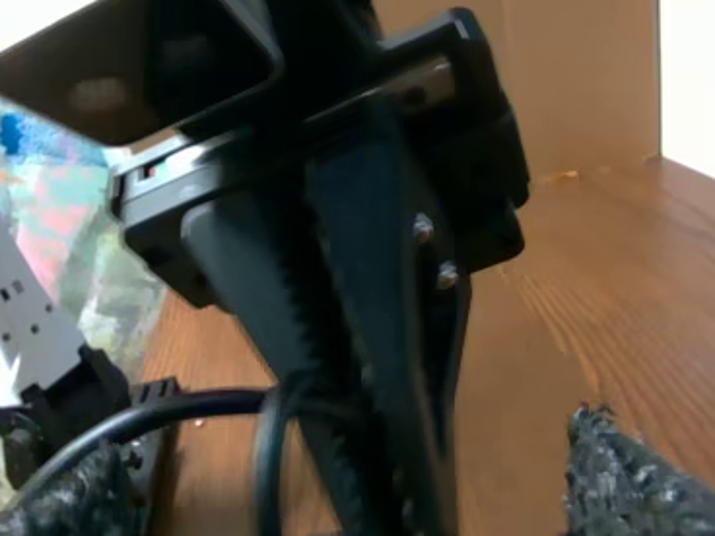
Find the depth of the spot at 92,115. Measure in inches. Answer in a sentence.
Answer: I'd estimate 4.3 inches.
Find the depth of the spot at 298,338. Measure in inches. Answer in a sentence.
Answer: I'd estimate 4.9 inches.
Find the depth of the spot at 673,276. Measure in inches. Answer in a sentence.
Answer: I'd estimate 27.1 inches.
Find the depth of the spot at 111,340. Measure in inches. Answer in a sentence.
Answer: I'd estimate 41.3 inches.
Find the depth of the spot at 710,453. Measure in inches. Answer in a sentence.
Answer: I'd estimate 18.3 inches.
